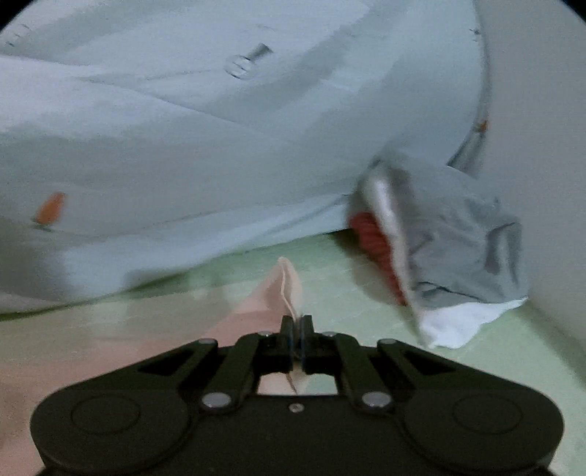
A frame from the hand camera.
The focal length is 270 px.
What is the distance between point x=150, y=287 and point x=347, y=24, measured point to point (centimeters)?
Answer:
Roughly 45 centimeters
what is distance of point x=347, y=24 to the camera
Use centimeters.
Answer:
Roughly 25 centimeters
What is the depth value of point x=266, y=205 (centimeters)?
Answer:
Roughly 40 centimeters
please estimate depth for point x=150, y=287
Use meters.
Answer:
Roughly 0.37 meters
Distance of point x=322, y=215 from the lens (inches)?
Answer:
Roughly 19 inches
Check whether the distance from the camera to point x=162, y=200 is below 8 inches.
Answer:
No
